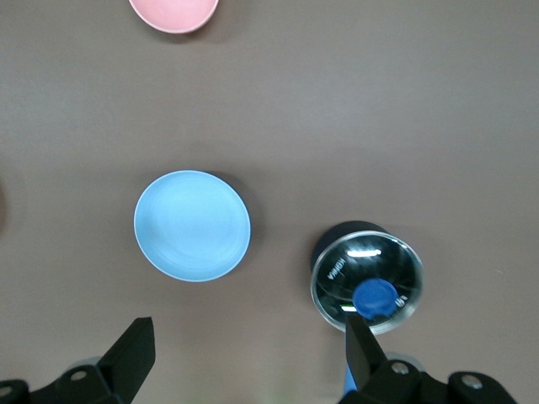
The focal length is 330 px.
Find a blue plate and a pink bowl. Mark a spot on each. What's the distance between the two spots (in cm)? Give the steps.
Blue plate: pixel (191, 218), depth ~ 58.0 cm
Pink bowl: pixel (169, 16), depth ~ 48.0 cm
Offset across the image ~ 30.5 cm
Depth offset = 58.0 - 48.0 = 10.0 cm
Total distance = sqrt(offset across the image**2 + depth offset**2) = sqrt(30.5**2 + 10.0**2) = 32.1 cm
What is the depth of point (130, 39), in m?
0.514
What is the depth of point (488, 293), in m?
0.579
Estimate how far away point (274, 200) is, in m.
0.565
